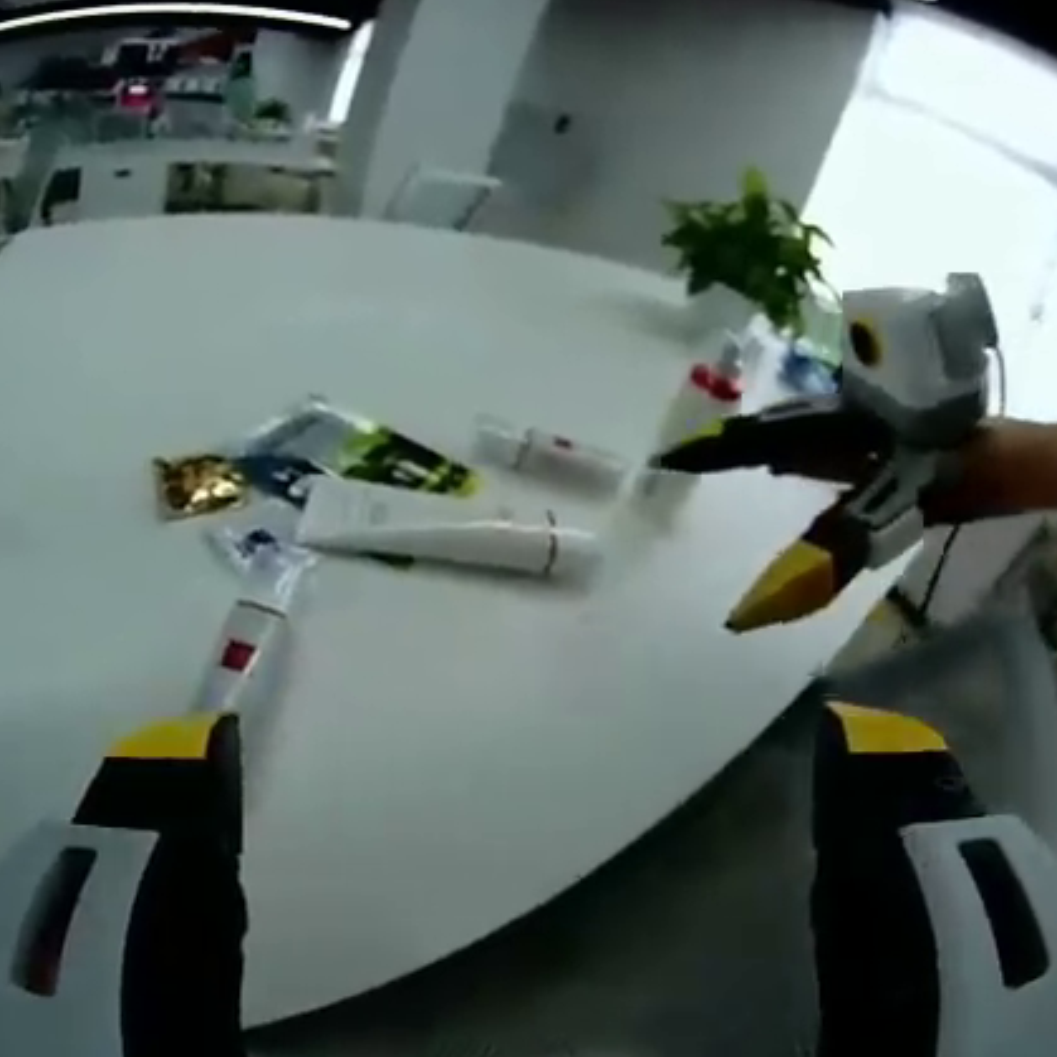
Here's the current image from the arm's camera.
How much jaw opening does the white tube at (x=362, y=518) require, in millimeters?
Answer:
40 mm or so.
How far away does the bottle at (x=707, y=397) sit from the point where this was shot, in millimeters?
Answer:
Depth: 370 mm.
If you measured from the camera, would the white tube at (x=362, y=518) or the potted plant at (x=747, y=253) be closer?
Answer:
The white tube is in front.
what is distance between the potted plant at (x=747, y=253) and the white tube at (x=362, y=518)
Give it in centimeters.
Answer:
Around 94.4 cm.
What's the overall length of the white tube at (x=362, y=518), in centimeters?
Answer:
Best guess, 18.7 cm.
